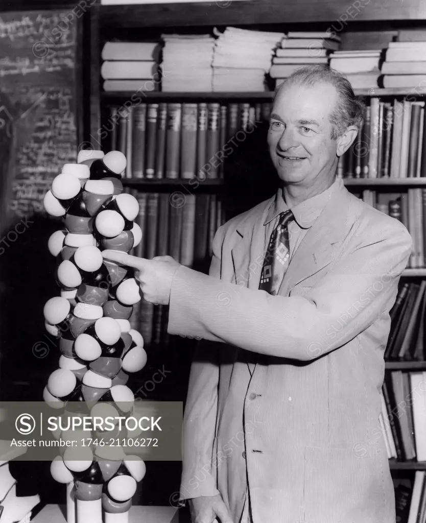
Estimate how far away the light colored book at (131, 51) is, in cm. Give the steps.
Opposite edges: (101, 51), (160, 51)
Actual size ≈ 21.9 cm
Size in the image = 160 - 101 = 59 px
Focal length ≈ 580 px
Distance = focal length · actual size / size in the image = 580 · 21.9 / 59 = 215.3 cm
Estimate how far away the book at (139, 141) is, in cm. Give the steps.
Opposite edges: (139, 104), (137, 178)
Actual size ≈ 27.0 cm
Size in the image = √((139 - 137)² + (178 - 104)²) = 74 px
Distance = focal length · actual size / size in the image = 580 · 27.0 / 74 = 211.6 cm
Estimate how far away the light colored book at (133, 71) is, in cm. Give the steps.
Opposite edges: (100, 70), (157, 70)
Actual size ≈ 20.9 cm
Size in the image = 157 - 100 = 57 px
Distance = focal length · actual size / size in the image = 580 · 20.9 / 57 = 212.7 cm
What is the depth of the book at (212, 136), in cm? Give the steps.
Opposite edges: (214, 103), (212, 179)
Actual size ≈ 27.5 cm
Size in the image = √((214 - 212)² + (179 - 103)²) = 76 px
Distance = focal length · actual size / size in the image = 580 · 27.5 / 76 = 209.9 cm
